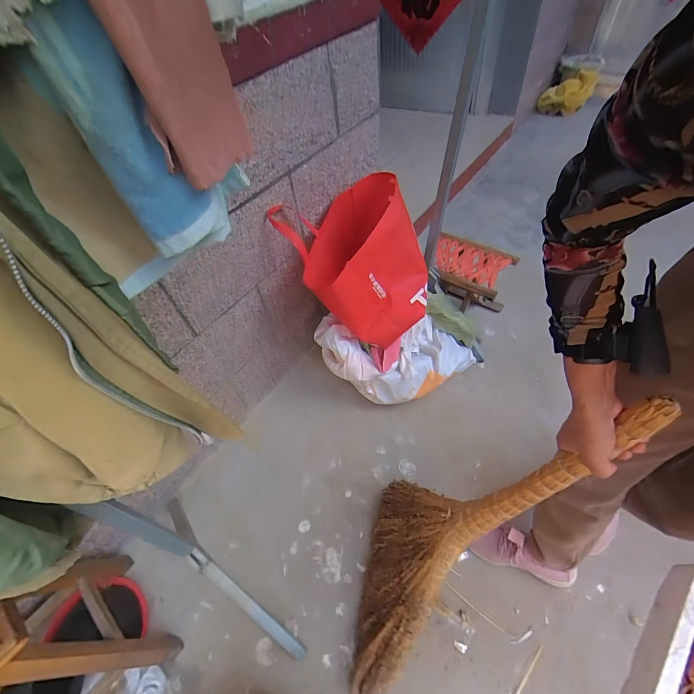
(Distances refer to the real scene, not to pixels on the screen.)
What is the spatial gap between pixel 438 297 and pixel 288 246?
0.49 m

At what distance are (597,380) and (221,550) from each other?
91.4 centimetres

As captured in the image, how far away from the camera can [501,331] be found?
4.101ft

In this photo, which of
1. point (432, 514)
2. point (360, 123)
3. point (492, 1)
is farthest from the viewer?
point (492, 1)

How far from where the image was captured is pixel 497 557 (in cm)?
85.1

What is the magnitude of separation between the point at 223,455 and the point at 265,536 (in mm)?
257

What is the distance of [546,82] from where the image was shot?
6.406ft

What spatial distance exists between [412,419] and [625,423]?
0.76 meters

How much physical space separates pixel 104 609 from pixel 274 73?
114.4cm

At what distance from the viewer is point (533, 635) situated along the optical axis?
775 mm

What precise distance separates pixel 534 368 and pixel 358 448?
60.7 centimetres

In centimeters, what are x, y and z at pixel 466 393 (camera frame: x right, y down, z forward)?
(38.5, 14.9, 117.1)

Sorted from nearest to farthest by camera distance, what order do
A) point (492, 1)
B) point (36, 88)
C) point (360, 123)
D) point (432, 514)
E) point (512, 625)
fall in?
point (36, 88), point (432, 514), point (512, 625), point (360, 123), point (492, 1)

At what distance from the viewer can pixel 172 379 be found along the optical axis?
291mm

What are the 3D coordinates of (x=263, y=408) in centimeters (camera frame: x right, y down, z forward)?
(-26.5, 19.5, 114.9)

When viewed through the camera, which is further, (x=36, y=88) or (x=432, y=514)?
(x=432, y=514)

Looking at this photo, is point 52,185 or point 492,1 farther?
point 492,1

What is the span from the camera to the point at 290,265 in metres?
1.02

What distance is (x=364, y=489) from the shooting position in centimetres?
100.1

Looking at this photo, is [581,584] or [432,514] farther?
[581,584]

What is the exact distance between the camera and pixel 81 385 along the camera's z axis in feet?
0.81

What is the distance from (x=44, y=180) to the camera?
0.29 meters

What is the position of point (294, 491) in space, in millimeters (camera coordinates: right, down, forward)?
(-145, 403, 1010)
